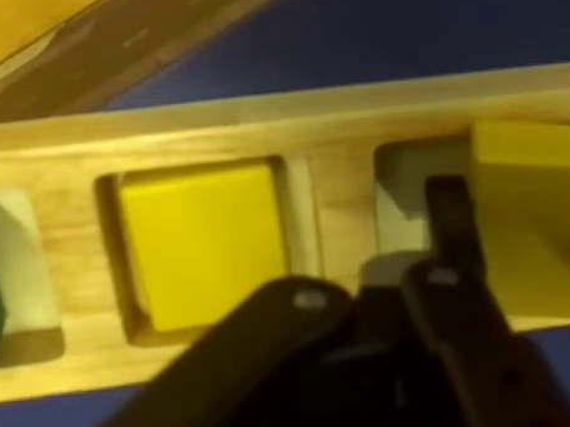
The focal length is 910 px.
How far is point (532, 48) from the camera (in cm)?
17.6
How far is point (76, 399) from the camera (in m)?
0.194
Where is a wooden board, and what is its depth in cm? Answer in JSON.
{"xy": [40, 167], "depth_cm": 16.0}
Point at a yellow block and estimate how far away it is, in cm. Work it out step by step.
Position in the image: (200, 211)
Endpoints: (129, 256), (282, 231)
Apparent size = √((282 − 129)² + (256 − 231)²) = 155 px
Physical size ≈ 2.9 cm
Depth = focal length × physical size ÷ apparent size = 910 × 2.9 ÷ 155 = 17.0 cm
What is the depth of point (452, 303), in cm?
11.9
